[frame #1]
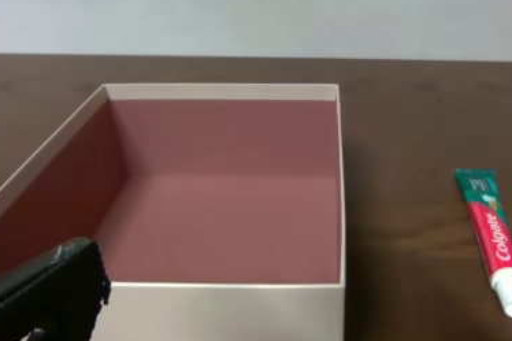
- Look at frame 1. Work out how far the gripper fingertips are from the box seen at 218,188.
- 0.300 m
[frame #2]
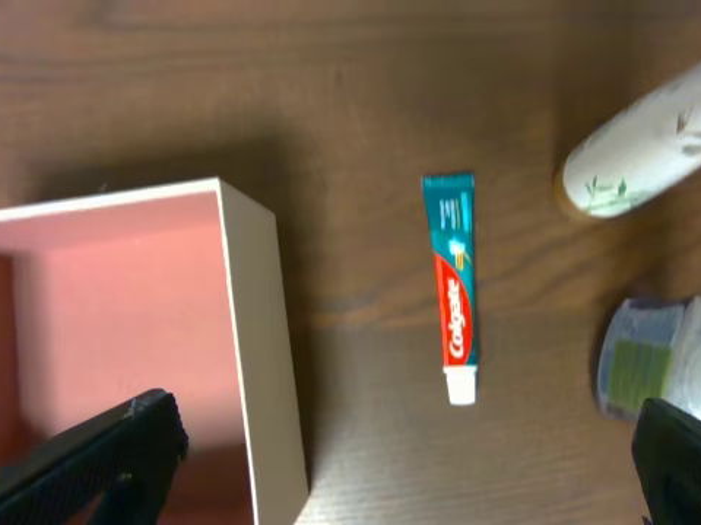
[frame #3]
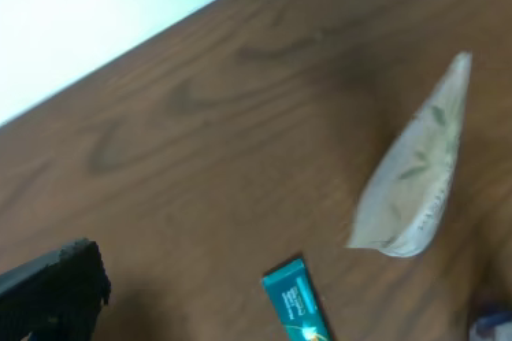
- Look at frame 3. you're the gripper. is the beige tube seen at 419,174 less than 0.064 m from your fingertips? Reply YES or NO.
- NO
